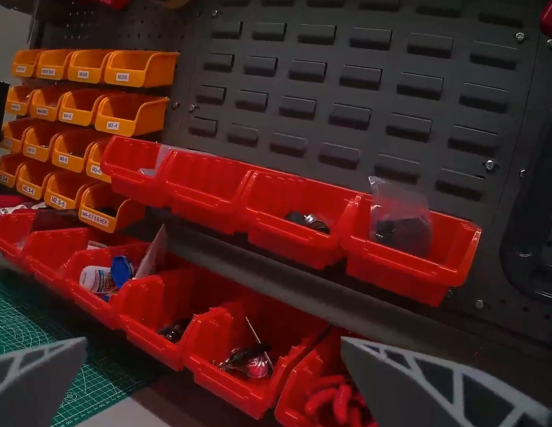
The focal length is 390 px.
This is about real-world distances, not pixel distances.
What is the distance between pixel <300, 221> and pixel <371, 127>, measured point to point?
15.3 centimetres.

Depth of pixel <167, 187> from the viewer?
41.8 centimetres.

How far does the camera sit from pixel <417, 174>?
47.0 centimetres.

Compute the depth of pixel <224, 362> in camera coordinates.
41.9 centimetres.

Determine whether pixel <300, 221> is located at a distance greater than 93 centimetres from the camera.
No.

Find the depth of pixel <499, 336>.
43.4 centimetres.

